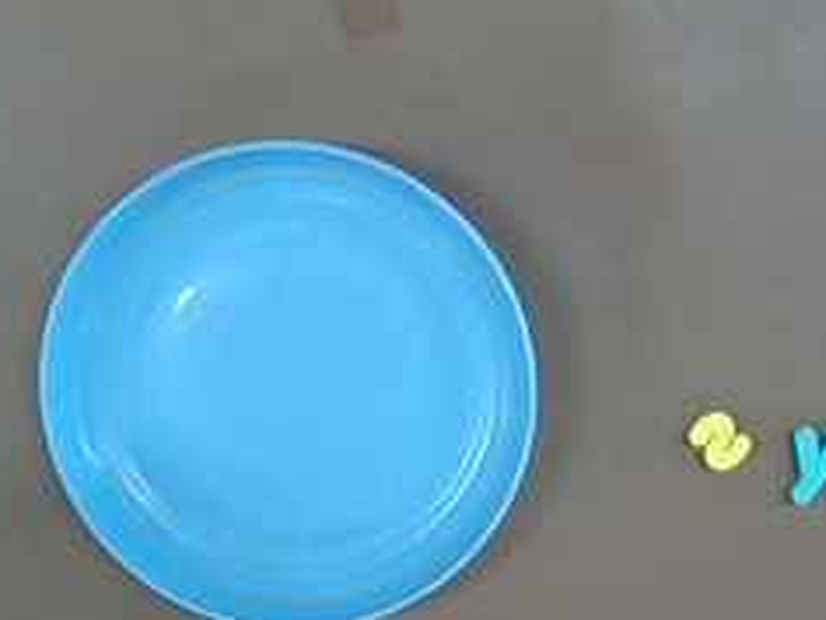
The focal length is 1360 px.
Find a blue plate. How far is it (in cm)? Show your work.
Position in the image: (285, 355)
Opposite edges: (178, 165), (398, 607)
Size in the image = √((398 - 178)² + (607 - 165)²) = 494 px
True size ≈ 19.9 cm
Distance = focal length · true size / size in the image = 1360 · 19.9 / 494 = 54.8 cm
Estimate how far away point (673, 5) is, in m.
0.543
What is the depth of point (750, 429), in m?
0.574
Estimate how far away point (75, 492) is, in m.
0.545
